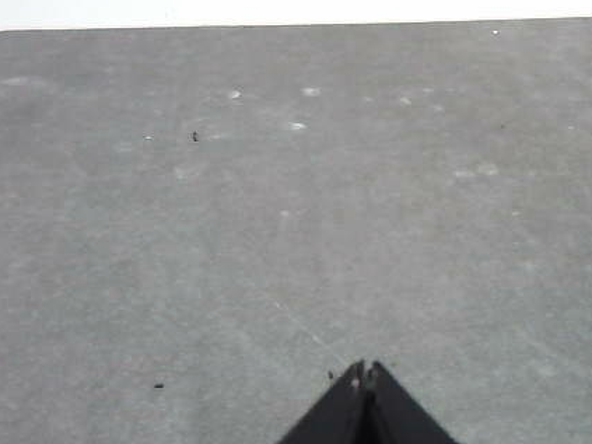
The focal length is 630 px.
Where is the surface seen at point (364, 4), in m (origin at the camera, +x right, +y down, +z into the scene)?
(0.079, -0.246, 0.732)

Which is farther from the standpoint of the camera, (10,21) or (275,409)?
(10,21)

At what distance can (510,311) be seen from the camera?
307 mm

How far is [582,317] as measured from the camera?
301 millimetres

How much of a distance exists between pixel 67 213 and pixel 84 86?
0.22 meters

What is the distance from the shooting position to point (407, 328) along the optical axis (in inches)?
11.77

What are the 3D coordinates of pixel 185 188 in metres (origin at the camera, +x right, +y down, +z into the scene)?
(-0.071, -0.021, 0.422)

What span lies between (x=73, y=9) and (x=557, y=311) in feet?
1.99

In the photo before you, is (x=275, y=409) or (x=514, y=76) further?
(x=514, y=76)

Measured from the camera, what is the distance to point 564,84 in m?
0.57

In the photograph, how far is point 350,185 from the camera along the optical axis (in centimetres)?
42.1

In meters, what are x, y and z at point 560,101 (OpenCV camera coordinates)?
(0.228, -0.104, 0.535)

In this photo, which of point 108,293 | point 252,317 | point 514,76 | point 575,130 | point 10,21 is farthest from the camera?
point 10,21

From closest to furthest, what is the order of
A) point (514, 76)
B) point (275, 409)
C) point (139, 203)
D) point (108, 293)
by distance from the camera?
point (275, 409) → point (108, 293) → point (139, 203) → point (514, 76)

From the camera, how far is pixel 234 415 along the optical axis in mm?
260

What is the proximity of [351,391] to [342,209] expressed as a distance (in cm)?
28.6

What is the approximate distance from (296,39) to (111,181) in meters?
0.33

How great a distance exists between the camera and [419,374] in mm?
273

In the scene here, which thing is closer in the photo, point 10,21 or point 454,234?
point 454,234

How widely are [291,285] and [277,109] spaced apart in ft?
0.77

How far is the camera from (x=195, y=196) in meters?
0.41

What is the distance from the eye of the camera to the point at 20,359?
29.5 centimetres

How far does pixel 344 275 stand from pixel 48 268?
156mm
